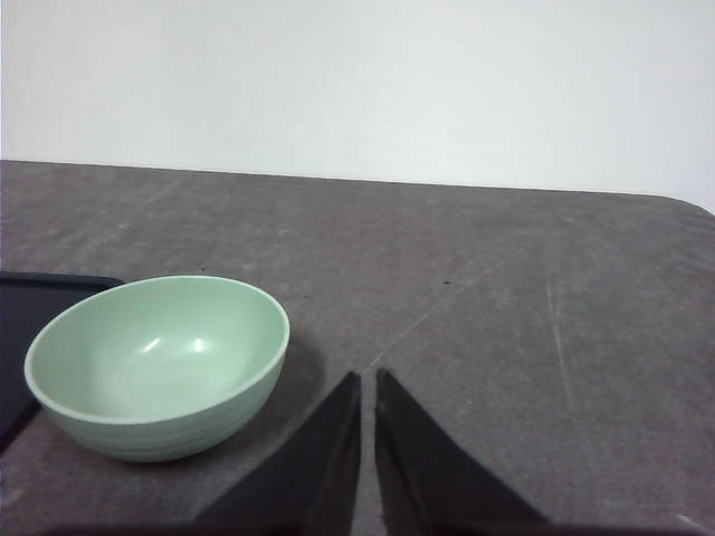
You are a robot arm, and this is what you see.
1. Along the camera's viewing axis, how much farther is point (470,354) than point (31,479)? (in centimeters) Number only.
11.3
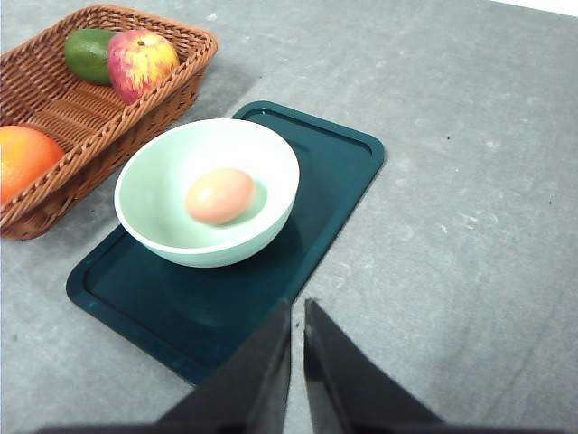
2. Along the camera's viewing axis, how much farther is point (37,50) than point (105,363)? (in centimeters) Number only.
14.4
